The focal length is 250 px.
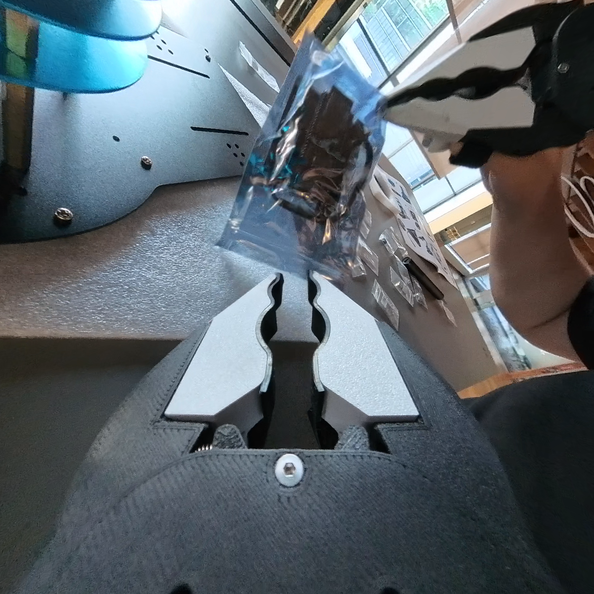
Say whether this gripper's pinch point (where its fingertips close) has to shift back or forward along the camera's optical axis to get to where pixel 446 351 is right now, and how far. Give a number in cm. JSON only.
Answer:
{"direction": "forward", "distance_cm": 28.3}

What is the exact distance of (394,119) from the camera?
0.184 metres

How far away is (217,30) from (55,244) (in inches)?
13.44

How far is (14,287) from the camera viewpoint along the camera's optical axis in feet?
0.272

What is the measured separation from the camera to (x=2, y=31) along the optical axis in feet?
0.202

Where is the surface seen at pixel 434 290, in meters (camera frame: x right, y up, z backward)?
(0.281, 0.013, -0.510)

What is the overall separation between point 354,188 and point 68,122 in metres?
0.149

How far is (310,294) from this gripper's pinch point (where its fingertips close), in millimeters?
30

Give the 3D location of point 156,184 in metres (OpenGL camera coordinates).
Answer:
(-0.074, 0.059, -0.131)

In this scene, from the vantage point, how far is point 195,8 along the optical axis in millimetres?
270

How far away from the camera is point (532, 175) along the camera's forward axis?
0.757ft

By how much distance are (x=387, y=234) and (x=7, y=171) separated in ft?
1.518

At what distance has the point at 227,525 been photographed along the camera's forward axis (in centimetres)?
4.3

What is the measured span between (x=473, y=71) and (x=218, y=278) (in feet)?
0.723

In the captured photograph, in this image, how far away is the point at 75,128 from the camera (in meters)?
0.112

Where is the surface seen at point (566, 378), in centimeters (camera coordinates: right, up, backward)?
(26.0, -7.8, -24.1)

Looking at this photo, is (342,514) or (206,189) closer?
(342,514)

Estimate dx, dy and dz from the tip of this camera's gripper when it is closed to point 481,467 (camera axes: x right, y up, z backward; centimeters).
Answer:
(4.0, -5.1, 9.9)

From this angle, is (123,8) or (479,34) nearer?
(123,8)

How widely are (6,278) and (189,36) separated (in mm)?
284

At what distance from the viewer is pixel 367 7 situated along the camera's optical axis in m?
3.184

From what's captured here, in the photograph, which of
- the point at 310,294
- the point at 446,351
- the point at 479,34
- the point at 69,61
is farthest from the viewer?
the point at 446,351

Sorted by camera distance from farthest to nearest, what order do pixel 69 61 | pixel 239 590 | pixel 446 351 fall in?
pixel 446 351 > pixel 69 61 > pixel 239 590

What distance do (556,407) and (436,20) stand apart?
14.879ft

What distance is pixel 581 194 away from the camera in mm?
3445

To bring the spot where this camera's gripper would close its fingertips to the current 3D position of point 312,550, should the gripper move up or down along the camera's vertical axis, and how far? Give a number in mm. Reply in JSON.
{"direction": "down", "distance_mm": 56}

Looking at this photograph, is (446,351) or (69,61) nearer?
(69,61)
